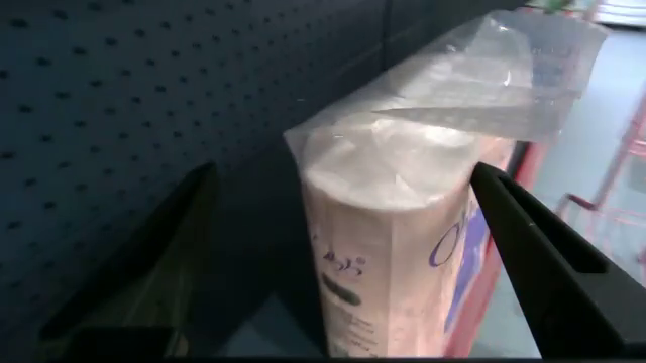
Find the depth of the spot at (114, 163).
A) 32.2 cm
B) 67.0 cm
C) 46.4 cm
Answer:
A)
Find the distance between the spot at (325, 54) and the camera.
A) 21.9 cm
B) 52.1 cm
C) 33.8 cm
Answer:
B)
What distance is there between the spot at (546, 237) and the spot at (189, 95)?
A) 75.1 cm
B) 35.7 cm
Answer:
B)
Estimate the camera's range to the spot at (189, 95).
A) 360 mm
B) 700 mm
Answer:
A)
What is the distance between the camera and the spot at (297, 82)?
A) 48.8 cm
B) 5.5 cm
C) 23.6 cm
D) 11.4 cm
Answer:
A)
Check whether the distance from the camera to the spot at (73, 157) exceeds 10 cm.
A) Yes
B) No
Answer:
A)
